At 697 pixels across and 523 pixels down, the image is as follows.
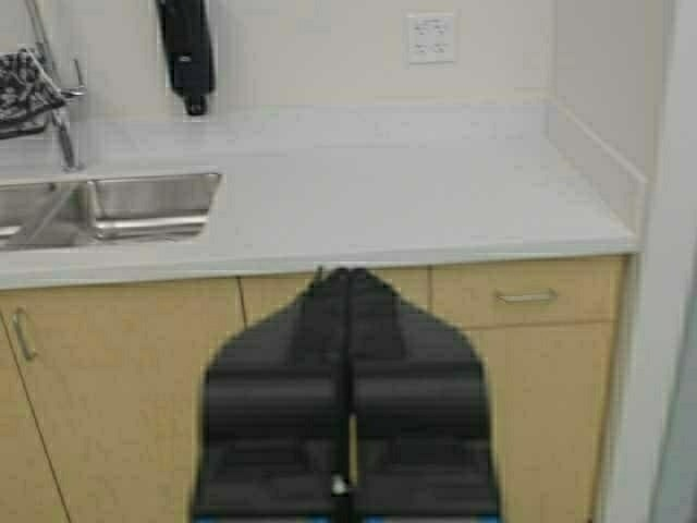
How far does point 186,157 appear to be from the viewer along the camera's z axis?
5.268 feet

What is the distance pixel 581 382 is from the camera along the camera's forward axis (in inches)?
51.15

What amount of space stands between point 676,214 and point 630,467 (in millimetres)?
525

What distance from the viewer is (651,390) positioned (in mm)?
1253

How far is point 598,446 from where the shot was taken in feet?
4.489

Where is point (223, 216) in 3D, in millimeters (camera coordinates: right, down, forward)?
(-285, -53, 1297)

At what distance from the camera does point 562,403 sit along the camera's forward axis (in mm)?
1318

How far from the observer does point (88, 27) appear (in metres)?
1.490

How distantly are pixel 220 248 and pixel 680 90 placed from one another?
758mm

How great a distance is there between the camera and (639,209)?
1127 millimetres

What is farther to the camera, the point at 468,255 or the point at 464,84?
the point at 464,84

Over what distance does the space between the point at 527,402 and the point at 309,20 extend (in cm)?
91.1

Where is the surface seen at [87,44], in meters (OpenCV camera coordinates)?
(-0.625, -0.433, 1.504)

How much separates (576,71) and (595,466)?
79.0cm

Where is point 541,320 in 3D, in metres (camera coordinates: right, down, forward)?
(0.287, 0.134, 1.233)

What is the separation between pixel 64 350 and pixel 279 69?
2.415ft

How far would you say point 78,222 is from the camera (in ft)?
4.931

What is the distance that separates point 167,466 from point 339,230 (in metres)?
0.584

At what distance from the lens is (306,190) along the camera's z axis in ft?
4.570
